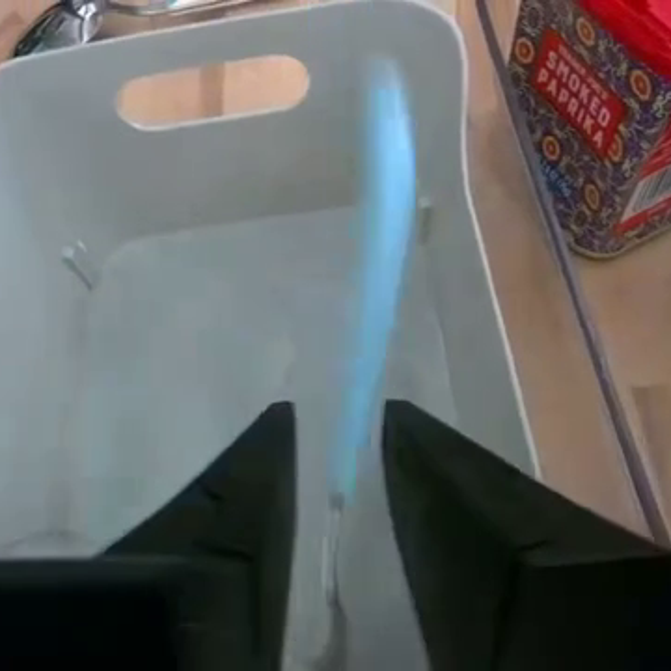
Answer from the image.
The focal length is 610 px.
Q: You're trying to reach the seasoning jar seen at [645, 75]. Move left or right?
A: Relative to the end effector, the seasoning jar seen at [645, 75] falls on the right.
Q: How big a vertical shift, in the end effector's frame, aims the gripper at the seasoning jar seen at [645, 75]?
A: In gripper coordinates, the vertical delta from the gripper's pointing axis to the seasoning jar seen at [645, 75] is 6.3 cm up.
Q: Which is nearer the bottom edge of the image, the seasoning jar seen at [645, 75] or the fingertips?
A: The fingertips are closer to the bottom edge than the seasoning jar seen at [645, 75].
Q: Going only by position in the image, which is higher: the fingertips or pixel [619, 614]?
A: In the image, the fingertips appear higher than pixel [619, 614].
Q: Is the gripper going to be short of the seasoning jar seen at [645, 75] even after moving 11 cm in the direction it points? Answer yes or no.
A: No
